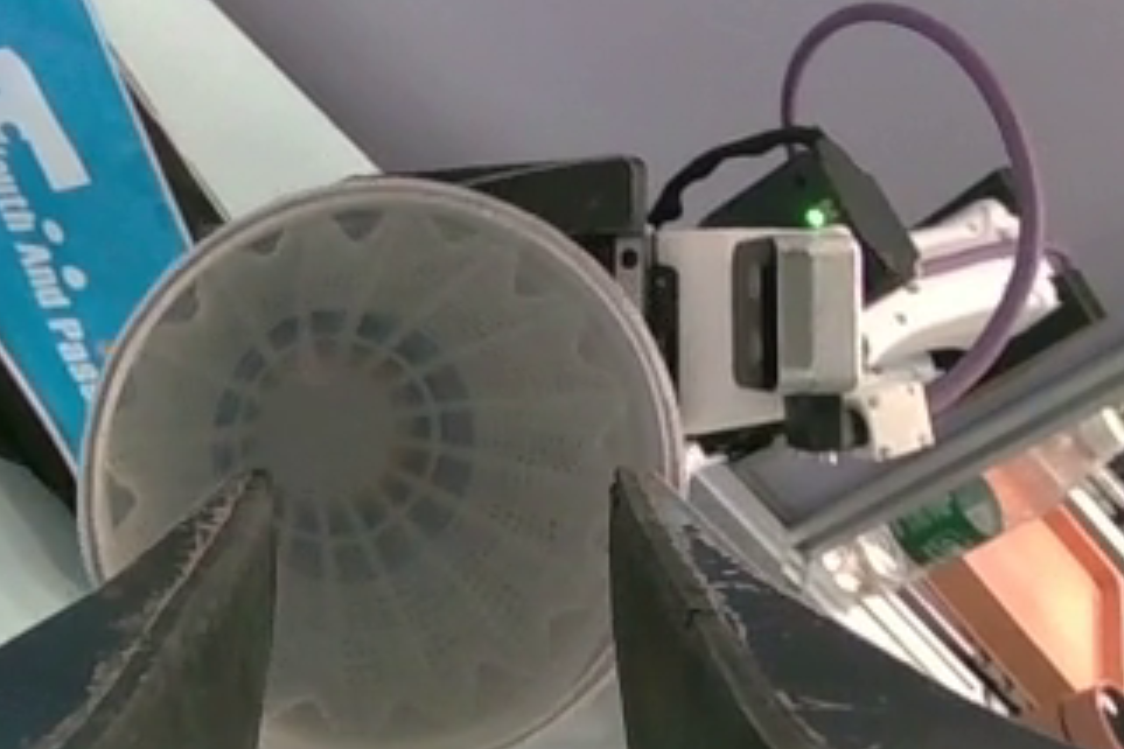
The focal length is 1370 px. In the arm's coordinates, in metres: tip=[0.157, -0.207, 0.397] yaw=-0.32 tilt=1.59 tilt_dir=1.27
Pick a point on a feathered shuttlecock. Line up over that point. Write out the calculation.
Feathered shuttlecock: pixel (376, 435)
Where the gripper would land: (368, 546)
Error right in the picture: about -0.004 m
Error up in the picture: about 0.010 m
Picture right, in the arm's axes = (cos(yaw), sin(yaw)) = (cos(-0.32), sin(-0.32)) = (0.949, -0.315)
Picture up, in the arm's axes = (-sin(yaw), cos(yaw)) = (0.315, 0.949)
Move = error right * picture right + error up * picture up = -0.004 * (0.949, -0.315) + 0.010 * (0.315, 0.949) = (-0.001, 0.011) m
New position = tip + move = (0.157, -0.207) + (-0.001, 0.011) = (0.156, -0.196) m
Distance to move = sqrt((-0.001)^2 + 0.011^2) = 0.011 m
Lined up to begin with (within 0.02 m)? 0.011 < 0.02, so yes
